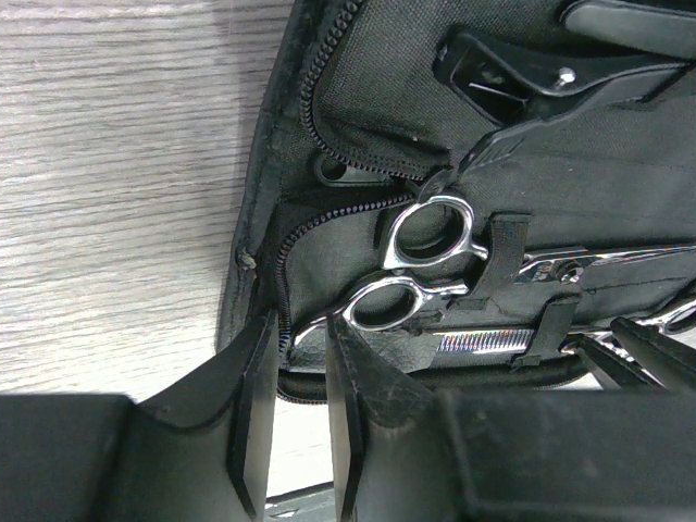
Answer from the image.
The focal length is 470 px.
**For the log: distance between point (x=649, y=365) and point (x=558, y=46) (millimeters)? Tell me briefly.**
Roughly 138 mm.

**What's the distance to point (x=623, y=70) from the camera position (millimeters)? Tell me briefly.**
Looks like 121 mm.

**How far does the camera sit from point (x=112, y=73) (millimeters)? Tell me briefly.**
Depth: 94 mm.

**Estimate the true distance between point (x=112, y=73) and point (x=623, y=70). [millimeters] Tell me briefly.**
Just about 121 mm.

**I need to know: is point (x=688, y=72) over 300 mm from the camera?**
No

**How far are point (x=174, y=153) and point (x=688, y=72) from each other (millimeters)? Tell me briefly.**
Just about 132 mm.

